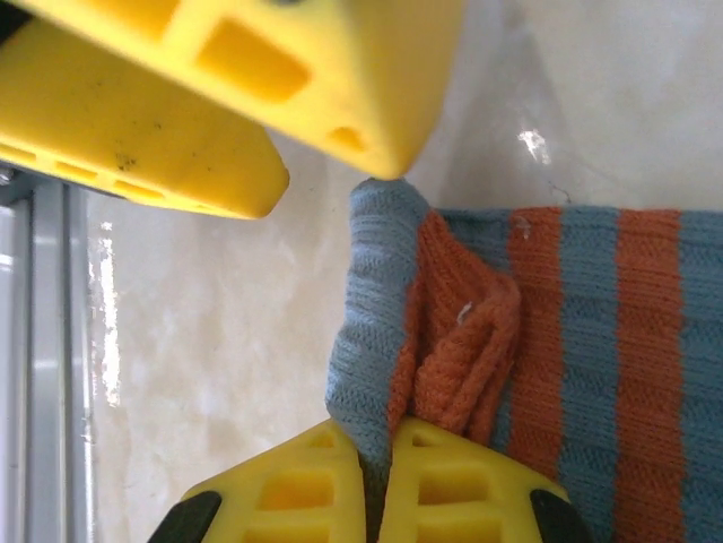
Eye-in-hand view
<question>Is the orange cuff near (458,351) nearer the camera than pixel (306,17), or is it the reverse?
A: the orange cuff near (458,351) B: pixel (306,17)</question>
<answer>B</answer>
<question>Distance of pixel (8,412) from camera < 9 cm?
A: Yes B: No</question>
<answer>B</answer>
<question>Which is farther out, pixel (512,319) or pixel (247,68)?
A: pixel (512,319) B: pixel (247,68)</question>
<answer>A</answer>
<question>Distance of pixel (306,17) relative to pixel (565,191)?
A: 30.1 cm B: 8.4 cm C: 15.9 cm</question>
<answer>B</answer>
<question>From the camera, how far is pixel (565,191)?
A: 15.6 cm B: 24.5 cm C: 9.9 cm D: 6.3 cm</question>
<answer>C</answer>
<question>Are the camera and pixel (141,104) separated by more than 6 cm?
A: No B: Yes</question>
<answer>B</answer>
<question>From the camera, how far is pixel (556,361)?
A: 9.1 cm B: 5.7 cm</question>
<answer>A</answer>
